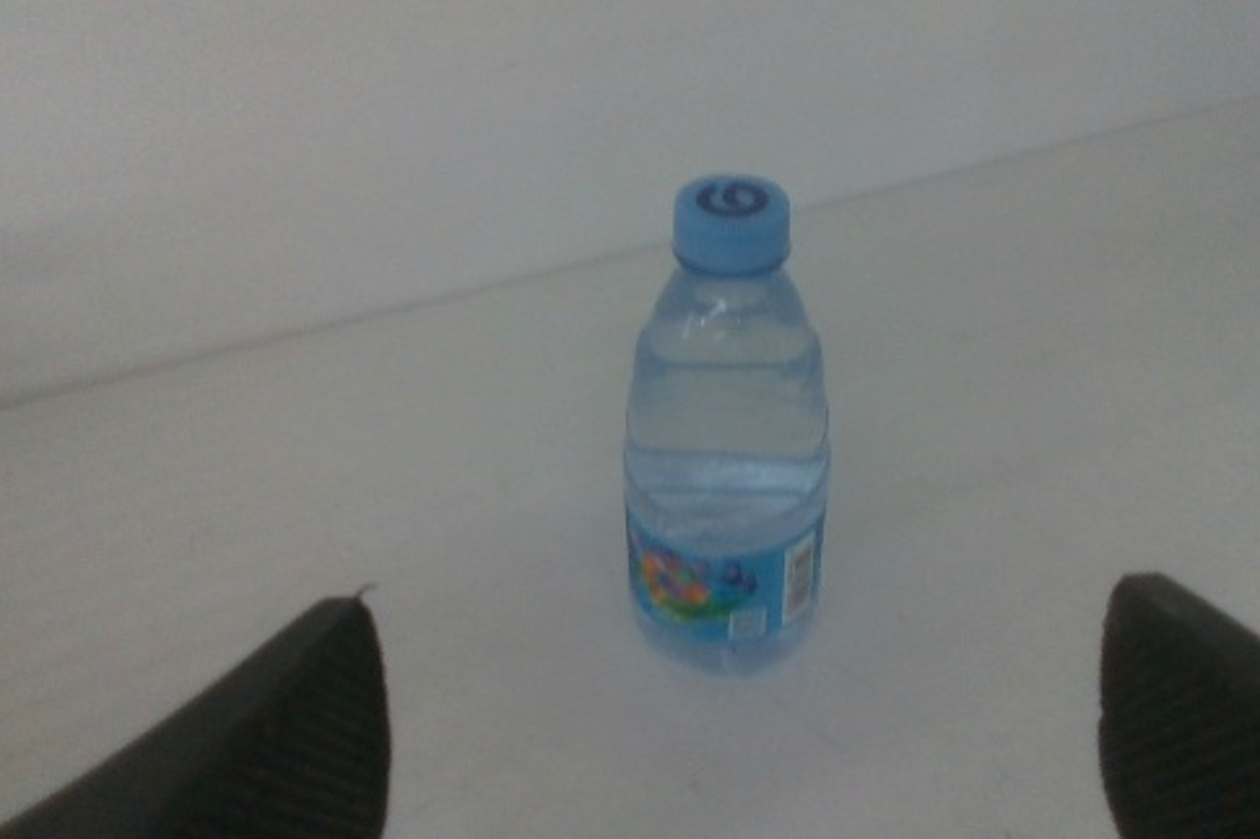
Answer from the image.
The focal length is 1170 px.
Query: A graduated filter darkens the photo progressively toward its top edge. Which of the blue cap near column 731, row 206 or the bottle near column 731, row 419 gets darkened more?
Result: the blue cap
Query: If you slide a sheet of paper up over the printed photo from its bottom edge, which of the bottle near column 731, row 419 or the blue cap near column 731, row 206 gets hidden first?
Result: the bottle
